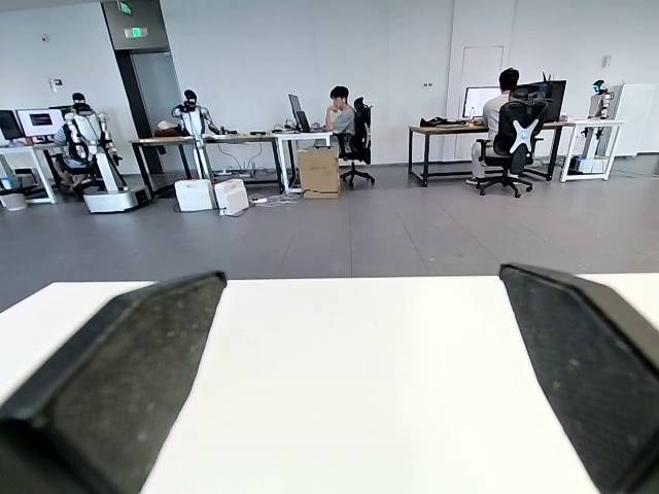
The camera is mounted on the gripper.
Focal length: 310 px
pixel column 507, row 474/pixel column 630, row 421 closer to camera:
pixel column 630, row 421
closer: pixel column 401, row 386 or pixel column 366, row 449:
pixel column 366, row 449
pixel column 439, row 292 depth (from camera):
42.6 cm
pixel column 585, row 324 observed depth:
6.3 cm
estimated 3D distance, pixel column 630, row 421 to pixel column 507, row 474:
21.9 cm
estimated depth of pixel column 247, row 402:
28.0 cm
